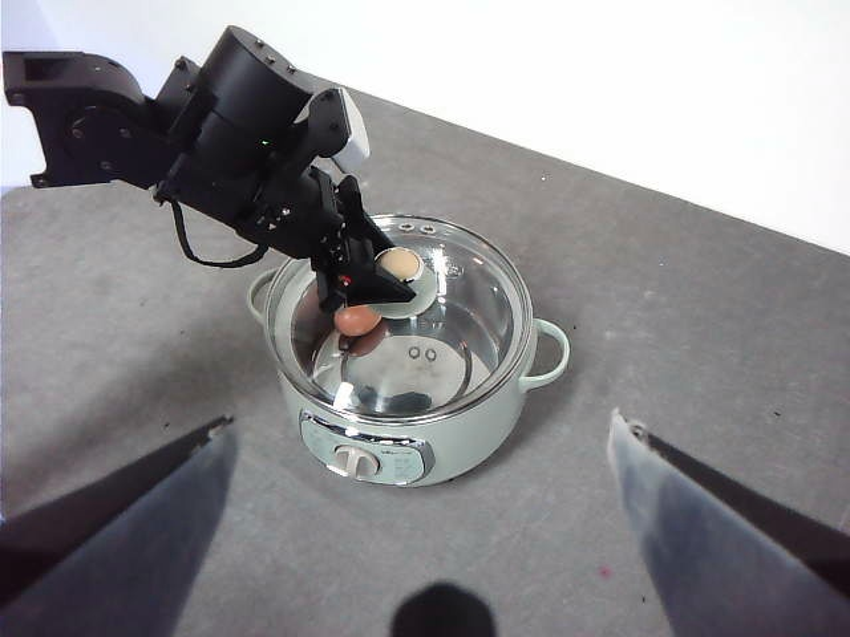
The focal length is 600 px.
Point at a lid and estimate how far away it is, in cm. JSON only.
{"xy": [423, 365], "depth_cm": 63.0}
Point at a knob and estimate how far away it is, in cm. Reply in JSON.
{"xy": [352, 461], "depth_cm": 49.2}
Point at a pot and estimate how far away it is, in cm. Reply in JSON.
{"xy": [412, 417], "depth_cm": 47.8}
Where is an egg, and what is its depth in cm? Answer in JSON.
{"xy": [359, 319], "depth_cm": 59.8}
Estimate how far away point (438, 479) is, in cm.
54.3
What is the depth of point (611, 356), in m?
0.672
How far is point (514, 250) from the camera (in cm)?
78.0
